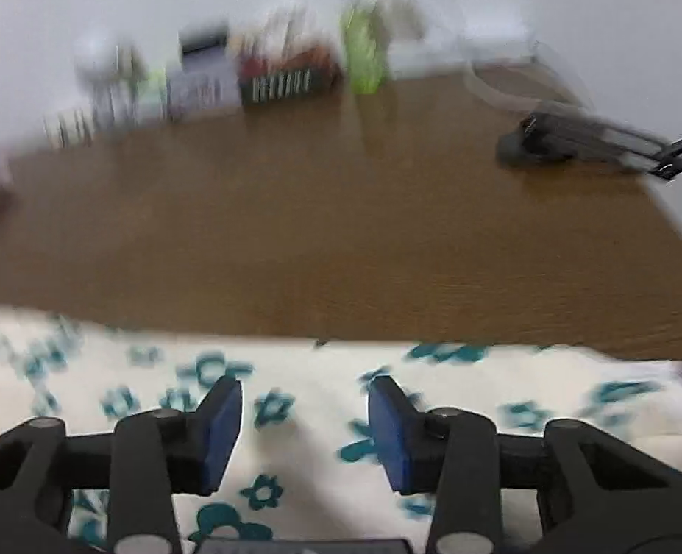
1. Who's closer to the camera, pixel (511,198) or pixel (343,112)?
Pixel (511,198) sits closer.
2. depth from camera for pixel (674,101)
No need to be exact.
61 cm from the camera.
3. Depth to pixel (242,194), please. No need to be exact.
It's roughly 41 cm from the lens.
